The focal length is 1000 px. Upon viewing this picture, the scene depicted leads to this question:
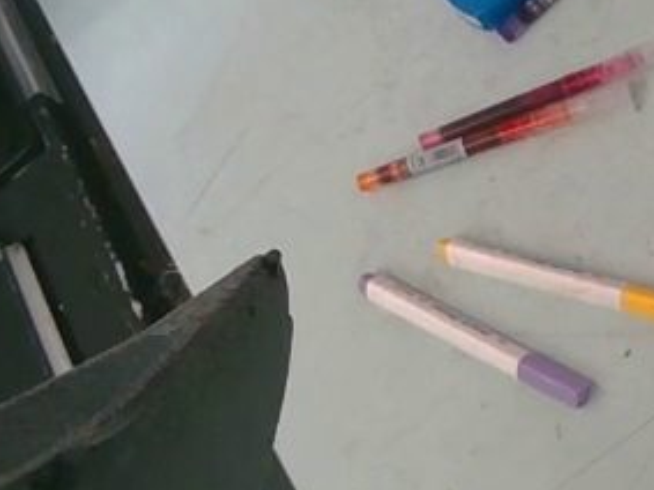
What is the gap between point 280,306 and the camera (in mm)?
146

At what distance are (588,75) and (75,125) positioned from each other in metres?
0.32

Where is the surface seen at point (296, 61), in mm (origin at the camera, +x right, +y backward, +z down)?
(-15, -555, -102)

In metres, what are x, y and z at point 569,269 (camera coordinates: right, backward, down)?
(0.108, -0.435, 0.011)

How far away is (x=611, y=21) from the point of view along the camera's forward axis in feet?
1.52

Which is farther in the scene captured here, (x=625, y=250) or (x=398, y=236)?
(x=398, y=236)

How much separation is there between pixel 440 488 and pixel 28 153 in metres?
0.33

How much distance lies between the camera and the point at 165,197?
572 millimetres

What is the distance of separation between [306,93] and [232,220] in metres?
0.08

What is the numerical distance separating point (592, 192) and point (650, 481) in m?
0.13

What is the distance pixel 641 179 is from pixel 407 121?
128mm

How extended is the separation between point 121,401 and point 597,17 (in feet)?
1.38

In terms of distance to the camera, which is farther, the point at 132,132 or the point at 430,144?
the point at 132,132

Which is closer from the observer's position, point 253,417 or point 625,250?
point 253,417

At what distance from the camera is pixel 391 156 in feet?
1.65

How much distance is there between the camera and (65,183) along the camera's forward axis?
60.8cm

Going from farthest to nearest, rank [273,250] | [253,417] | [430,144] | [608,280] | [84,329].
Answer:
[84,329], [273,250], [430,144], [608,280], [253,417]

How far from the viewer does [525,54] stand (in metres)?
0.48

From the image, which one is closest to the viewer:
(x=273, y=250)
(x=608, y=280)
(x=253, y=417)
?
(x=253, y=417)

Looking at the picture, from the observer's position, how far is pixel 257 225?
20.99 inches

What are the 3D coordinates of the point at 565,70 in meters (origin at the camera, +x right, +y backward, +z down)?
(0.115, -0.468, -0.084)

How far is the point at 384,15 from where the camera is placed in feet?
1.75

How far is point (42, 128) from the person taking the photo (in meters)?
0.63
